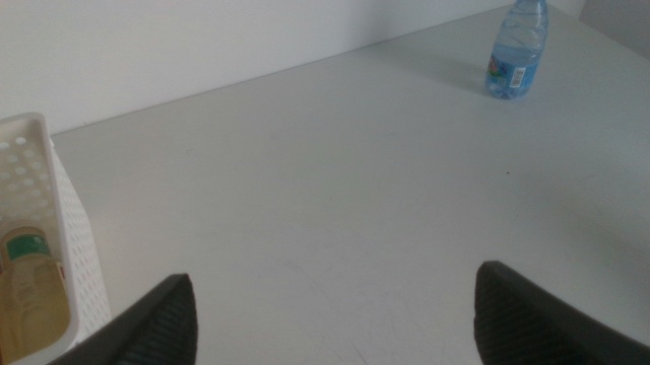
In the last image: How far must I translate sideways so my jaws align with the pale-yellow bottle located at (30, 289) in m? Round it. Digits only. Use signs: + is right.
-0.25

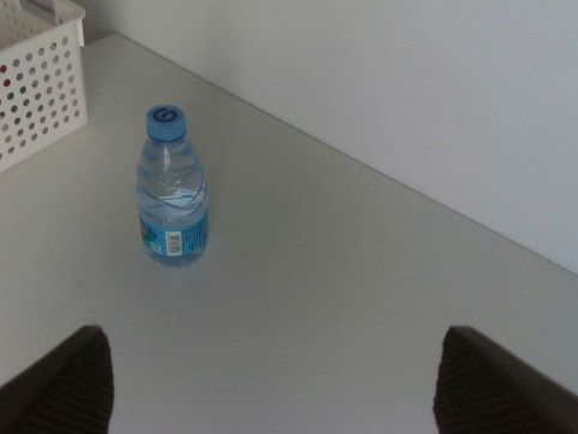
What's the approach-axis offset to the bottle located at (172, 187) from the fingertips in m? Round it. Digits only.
0.34

